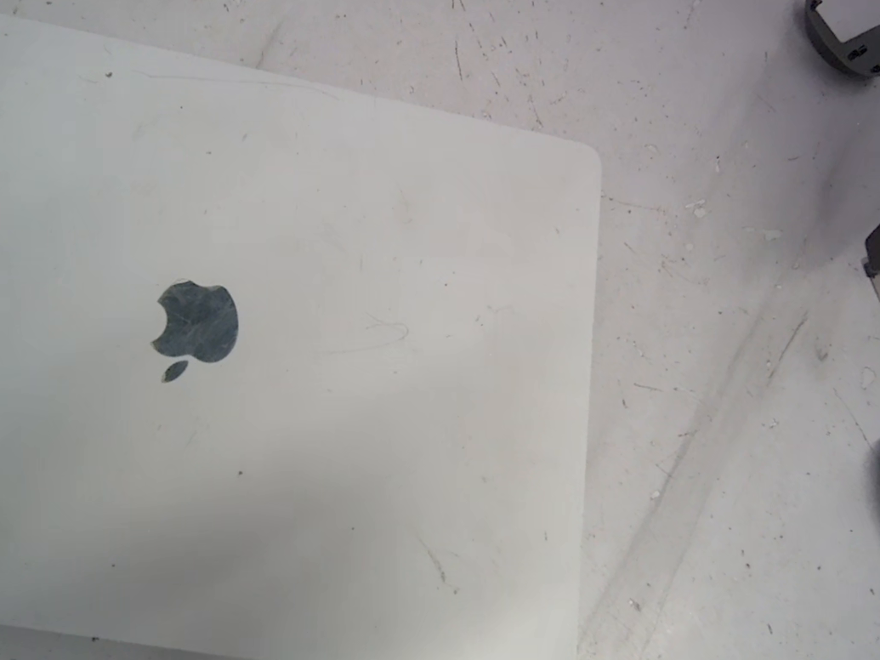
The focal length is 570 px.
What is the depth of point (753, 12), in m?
0.296
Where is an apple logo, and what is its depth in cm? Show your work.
Pixel: (201, 312)
Endpoints: (166, 317), (237, 328)
Size in pixels = √((237 − 166)² + (328 − 317)²) = 72 px
Physical size ≈ 2.6 cm
Depth = focal length × physical size / size in pixels = 570 × 2.6 / 72 = 20.6 cm
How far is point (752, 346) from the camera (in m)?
0.254
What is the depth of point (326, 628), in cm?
19.7
